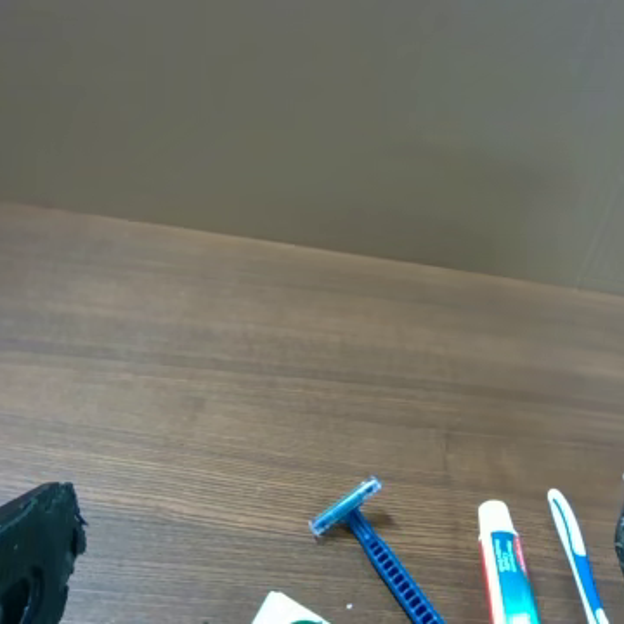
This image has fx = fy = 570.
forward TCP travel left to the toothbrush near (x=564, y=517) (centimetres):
16.5
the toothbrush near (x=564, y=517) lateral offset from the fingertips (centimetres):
right by 12.1
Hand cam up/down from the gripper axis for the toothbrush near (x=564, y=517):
down
